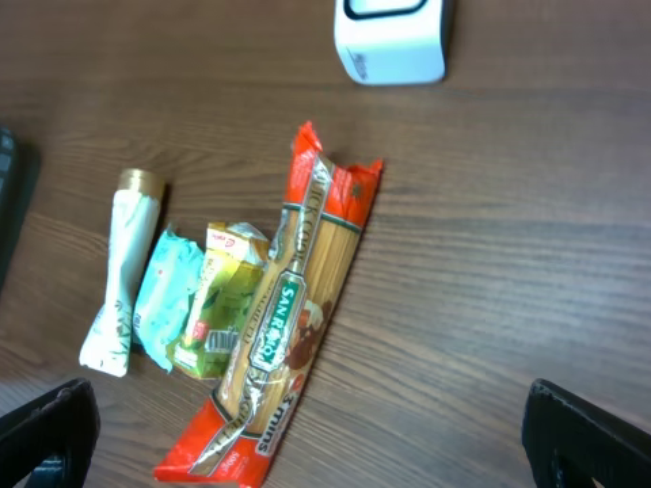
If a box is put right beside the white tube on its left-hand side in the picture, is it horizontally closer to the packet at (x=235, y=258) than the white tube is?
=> no
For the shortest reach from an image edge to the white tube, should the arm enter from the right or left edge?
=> left
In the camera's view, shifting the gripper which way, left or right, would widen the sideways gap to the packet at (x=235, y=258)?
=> right
